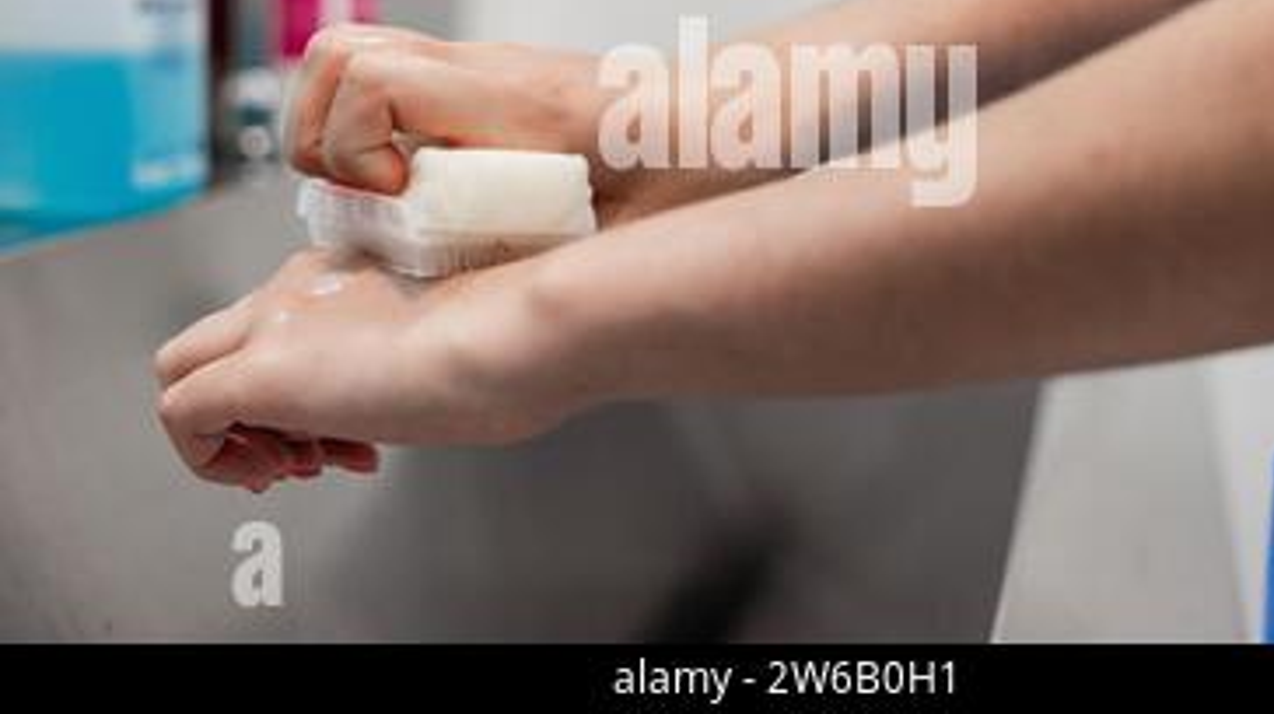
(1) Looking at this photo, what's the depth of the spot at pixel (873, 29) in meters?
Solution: 0.956 metres
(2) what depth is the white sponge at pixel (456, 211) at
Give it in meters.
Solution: 0.819 metres
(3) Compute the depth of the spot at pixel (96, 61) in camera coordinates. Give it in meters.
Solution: 1.162 metres
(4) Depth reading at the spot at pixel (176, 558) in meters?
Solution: 0.971 metres
